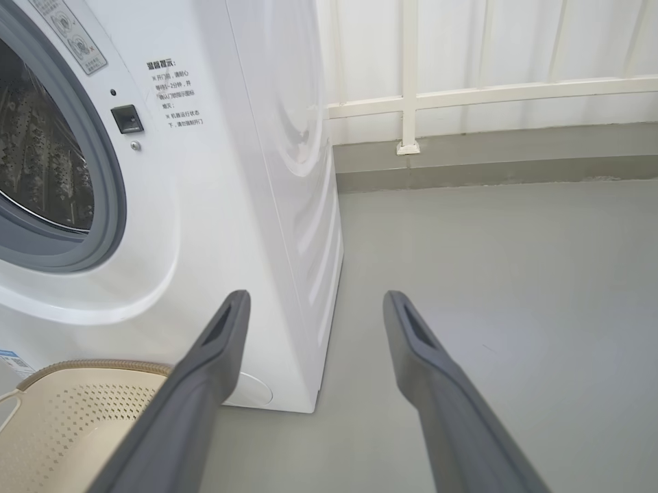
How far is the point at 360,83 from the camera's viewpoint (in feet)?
3.40

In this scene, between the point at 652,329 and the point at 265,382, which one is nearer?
the point at 265,382

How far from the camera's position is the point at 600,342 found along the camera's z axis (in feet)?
1.79

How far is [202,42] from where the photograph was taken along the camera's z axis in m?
0.21

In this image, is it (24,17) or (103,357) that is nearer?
(24,17)

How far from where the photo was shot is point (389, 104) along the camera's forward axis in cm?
101.4

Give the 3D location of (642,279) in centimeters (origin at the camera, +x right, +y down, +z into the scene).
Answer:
(57.8, 6.0, 64.0)

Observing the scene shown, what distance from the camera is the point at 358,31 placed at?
3.140ft

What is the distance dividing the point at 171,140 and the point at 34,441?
512mm

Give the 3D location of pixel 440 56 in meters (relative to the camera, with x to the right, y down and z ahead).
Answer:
(0.318, -0.543, 0.976)

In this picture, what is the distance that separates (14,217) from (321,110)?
0.47 metres

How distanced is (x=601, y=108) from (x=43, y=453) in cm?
157.9

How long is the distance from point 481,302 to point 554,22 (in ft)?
2.56

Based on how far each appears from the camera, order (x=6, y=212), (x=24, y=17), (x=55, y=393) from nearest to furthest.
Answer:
(x=24, y=17)
(x=6, y=212)
(x=55, y=393)

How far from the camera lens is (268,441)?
479 mm

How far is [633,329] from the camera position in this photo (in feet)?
1.83

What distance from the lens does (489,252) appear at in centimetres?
76.3

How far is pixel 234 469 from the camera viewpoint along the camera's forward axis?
45.3 cm

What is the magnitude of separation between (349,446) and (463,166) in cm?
81.3

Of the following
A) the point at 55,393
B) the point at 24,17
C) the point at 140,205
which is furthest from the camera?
the point at 55,393

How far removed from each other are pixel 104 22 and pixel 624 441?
0.69 meters

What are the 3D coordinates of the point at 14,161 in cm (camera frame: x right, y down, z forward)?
(-44.6, -12.2, 43.7)

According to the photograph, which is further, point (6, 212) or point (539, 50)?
point (539, 50)
